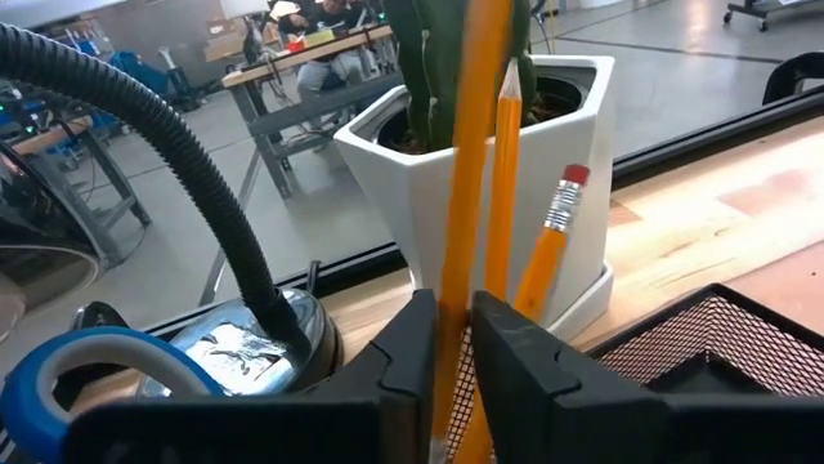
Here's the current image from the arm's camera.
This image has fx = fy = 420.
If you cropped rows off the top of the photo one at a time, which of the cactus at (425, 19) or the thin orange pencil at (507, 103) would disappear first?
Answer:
the cactus
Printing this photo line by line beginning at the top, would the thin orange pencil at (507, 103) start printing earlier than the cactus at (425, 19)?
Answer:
no
